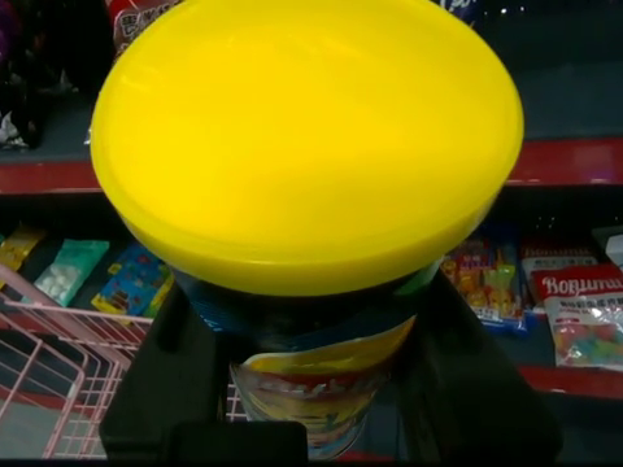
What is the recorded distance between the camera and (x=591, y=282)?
709mm

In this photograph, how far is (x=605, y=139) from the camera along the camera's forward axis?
0.391 m

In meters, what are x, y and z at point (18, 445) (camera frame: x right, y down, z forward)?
(-0.836, 0.608, 1.112)

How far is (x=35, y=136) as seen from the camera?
1.848 feet

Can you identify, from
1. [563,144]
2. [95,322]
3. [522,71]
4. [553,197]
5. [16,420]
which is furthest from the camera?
[16,420]

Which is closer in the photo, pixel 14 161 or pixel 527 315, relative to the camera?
pixel 14 161

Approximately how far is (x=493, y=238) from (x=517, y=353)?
0.701 feet

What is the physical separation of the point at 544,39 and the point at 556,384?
19.24 inches

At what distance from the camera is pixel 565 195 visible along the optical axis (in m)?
0.797

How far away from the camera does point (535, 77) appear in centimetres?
47.4

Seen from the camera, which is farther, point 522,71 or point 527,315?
point 527,315

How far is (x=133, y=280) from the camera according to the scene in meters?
0.836

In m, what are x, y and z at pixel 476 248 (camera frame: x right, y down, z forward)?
(0.296, 0.028, 0.789)

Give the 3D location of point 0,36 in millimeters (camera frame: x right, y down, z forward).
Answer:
(-414, -263, 524)

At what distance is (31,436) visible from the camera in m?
1.123

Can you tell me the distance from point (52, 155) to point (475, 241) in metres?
0.702

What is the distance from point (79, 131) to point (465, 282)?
65.4 centimetres

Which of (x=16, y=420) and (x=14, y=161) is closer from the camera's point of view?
(x=14, y=161)

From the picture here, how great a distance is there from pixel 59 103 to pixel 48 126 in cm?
6.8

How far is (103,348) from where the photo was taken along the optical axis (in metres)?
0.634

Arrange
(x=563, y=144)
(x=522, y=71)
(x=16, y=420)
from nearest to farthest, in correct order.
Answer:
1. (x=563, y=144)
2. (x=522, y=71)
3. (x=16, y=420)

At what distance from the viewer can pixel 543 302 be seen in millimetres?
717

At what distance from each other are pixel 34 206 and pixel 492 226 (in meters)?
1.095
